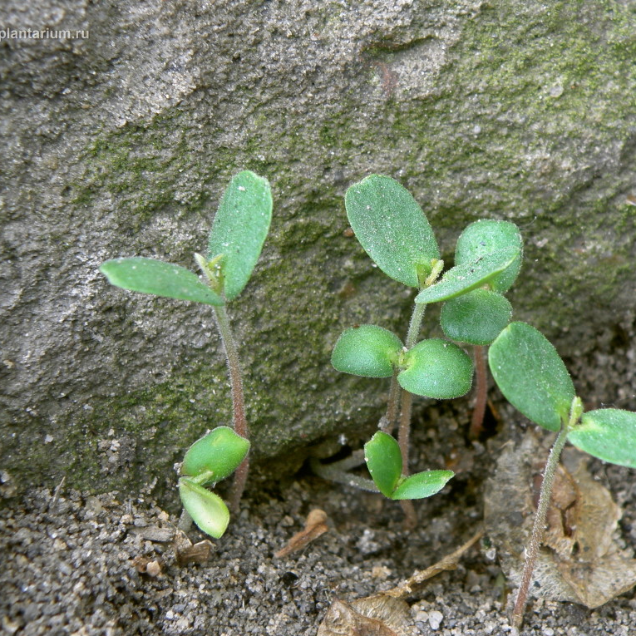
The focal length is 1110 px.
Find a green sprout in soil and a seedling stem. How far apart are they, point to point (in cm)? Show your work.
Green sprout in soil: at (214, 291), depth ≈ 8.2 cm
Seedling stem: at (539, 520), depth ≈ 8.8 cm
Gap across the image ≈ 3.0 cm
Depth gap = 8.8 - 8.2 = 0.6 cm
Straight-line distance = sqrt(gap across the image^2 + depth gap^2) = sqrt(3.0^2 + 0.6^2) = 3.1 cm
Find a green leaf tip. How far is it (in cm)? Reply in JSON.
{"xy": [240, 229], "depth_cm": 8.2}
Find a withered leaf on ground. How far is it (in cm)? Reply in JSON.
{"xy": [568, 530], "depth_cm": 9.8}
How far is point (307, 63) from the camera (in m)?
0.093
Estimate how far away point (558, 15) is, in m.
0.099
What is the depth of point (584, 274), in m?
0.101
